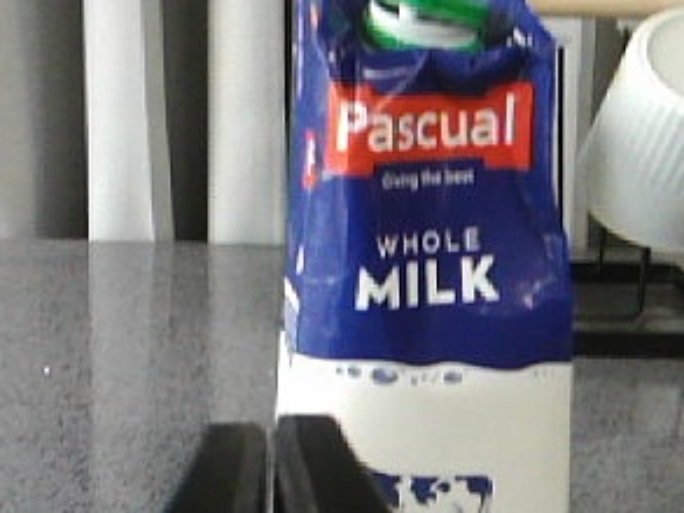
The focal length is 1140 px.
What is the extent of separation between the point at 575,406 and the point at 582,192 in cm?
13.3

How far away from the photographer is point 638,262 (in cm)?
69.7

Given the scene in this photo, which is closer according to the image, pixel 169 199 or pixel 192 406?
pixel 192 406

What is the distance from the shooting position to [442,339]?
10.86 inches

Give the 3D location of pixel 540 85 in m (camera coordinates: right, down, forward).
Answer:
(0.046, -0.040, 0.265)

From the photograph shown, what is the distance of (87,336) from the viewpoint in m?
0.60

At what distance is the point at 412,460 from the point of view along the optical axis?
282 millimetres

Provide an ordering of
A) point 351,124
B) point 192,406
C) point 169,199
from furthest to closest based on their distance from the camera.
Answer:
point 169,199
point 192,406
point 351,124

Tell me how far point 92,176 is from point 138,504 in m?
0.39

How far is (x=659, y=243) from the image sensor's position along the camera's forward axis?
600 millimetres

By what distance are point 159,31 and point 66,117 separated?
98 millimetres

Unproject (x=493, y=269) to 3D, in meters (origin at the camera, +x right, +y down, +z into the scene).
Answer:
(0.036, 0.003, 0.275)

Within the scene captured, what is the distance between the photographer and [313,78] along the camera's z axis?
0.27 meters

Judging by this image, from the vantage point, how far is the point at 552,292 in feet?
0.91

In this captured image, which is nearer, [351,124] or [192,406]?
[351,124]

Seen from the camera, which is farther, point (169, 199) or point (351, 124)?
point (169, 199)

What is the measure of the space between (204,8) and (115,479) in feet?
1.36

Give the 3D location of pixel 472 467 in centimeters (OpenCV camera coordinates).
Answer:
(3.2, 5.1, 28.4)

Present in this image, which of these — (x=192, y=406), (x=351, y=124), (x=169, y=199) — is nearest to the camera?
(x=351, y=124)

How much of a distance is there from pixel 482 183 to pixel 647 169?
31.4 centimetres

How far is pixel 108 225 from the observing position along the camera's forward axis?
2.569 feet

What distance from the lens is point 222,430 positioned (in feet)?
0.36
